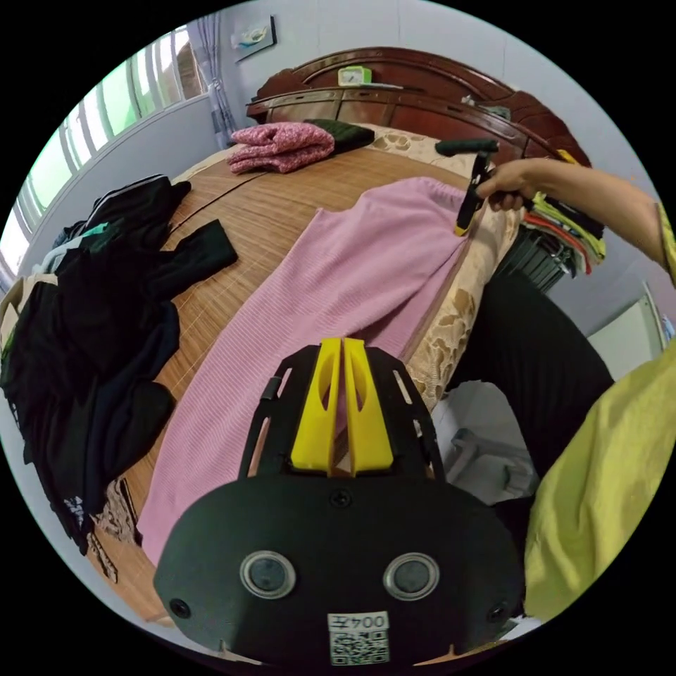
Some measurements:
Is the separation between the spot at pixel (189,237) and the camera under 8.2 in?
No.

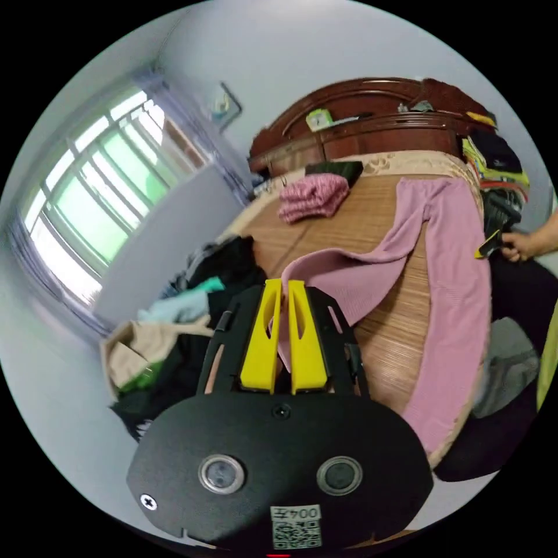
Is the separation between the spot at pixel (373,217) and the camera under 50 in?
Yes.

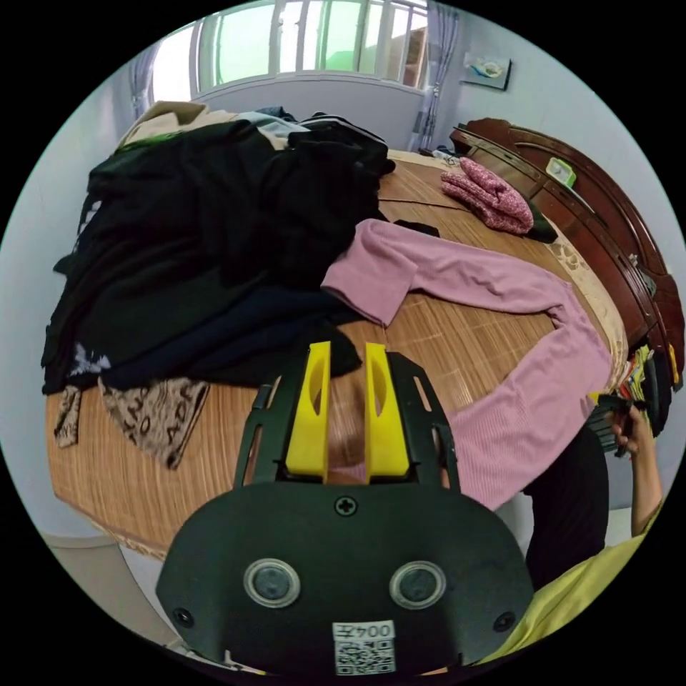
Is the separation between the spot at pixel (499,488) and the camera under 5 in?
No.

